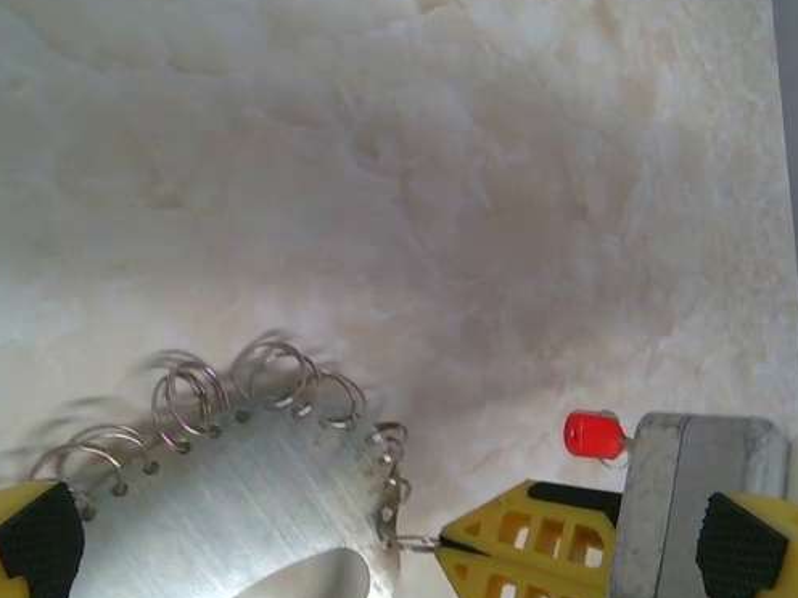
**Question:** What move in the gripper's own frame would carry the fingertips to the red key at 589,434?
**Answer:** 0.105 meters to the right, 0.142 meters down, 0.196 meters forward.

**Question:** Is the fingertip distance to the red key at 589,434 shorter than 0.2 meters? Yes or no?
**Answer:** No.

